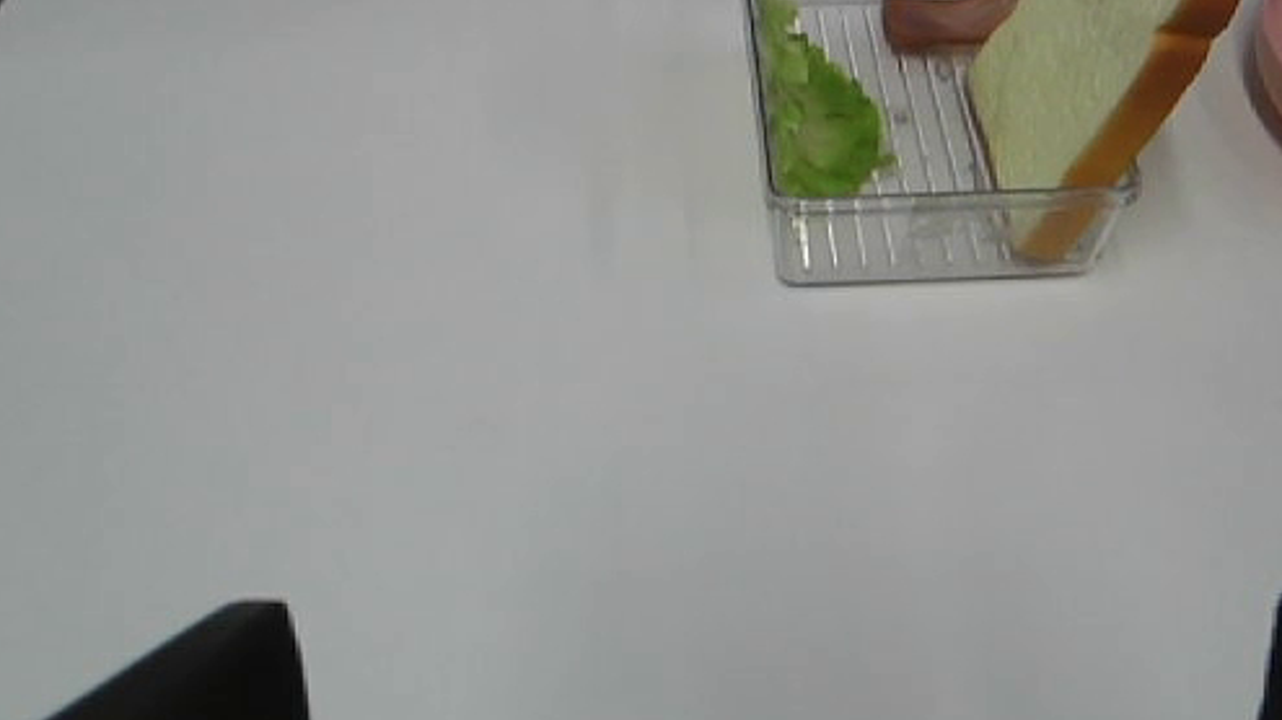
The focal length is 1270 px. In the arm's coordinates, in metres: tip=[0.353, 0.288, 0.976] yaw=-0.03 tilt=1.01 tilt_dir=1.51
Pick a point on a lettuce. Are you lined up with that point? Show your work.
Lettuce: pixel (811, 94)
Going straight down, the gripper lands: below the picture
Offset right in the picture: about 0.031 m
Offset up in the picture: about 0.357 m
Picture right, in the arm's axes = (cos(yaw), sin(yaw)) = (cos(-0.03), sin(-0.03)) = (1.000, -0.030)
Picture up, in the arm's axes = (-sin(yaw), cos(yaw)) = (0.030, 1.000)
Move = offset right * picture right + offset up * picture up = 0.031 * (1.000, -0.030) + 0.357 * (0.030, 1.000) = (0.042, 0.356) m
New position = tip + move = (0.353, 0.288) + (0.042, 0.356) = (0.395, 0.644) m
Length of the move = sqrt(0.042^2 + 0.356^2) = 0.358 m
Lined up (within 0.02 m)? 0.358 >= 0.02, so no
